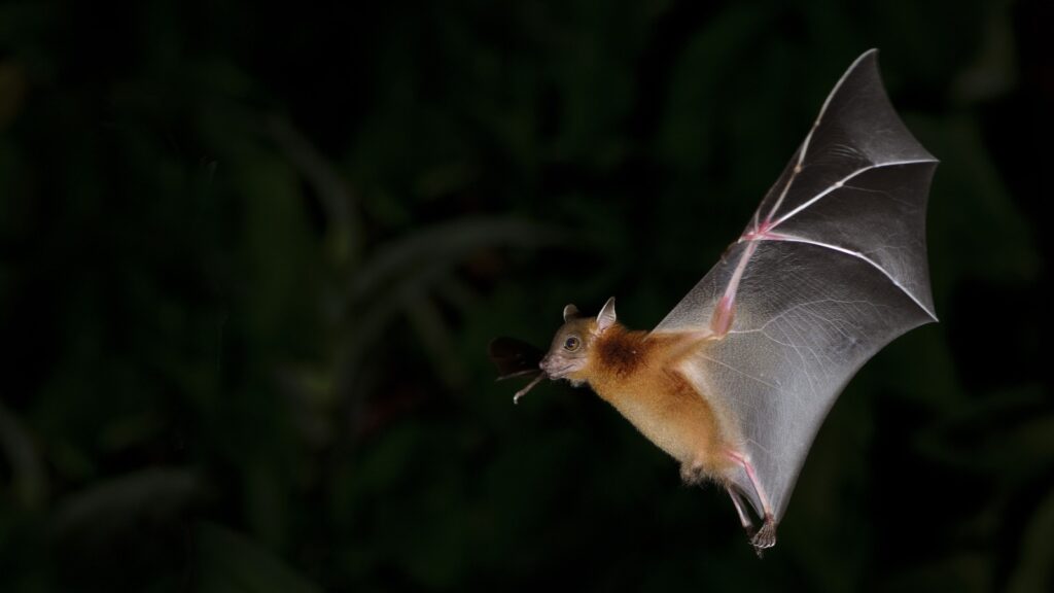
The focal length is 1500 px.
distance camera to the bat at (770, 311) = 70.3 cm
